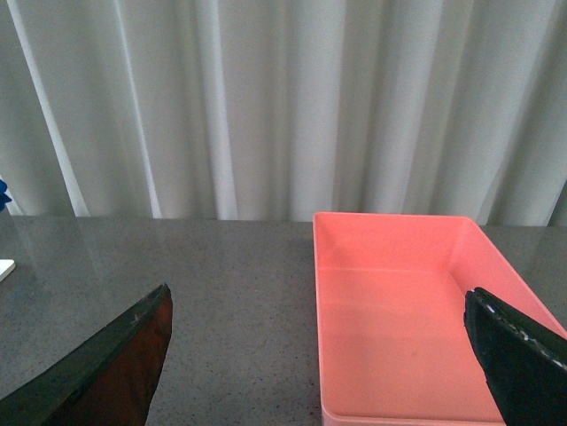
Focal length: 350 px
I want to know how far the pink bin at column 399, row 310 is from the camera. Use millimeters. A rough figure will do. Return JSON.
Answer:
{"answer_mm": 512}
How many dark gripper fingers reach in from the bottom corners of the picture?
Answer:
There are two gripper fingers.
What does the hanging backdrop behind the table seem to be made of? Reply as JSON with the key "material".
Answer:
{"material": "fabric"}
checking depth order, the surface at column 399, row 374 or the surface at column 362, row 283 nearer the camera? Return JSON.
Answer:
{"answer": "surface at column 399, row 374"}
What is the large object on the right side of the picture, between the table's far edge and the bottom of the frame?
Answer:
It is an empty, open-topped bin.
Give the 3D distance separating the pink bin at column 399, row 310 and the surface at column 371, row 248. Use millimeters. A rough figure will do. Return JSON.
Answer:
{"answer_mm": 110}
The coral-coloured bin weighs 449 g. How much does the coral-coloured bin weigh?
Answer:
449 g
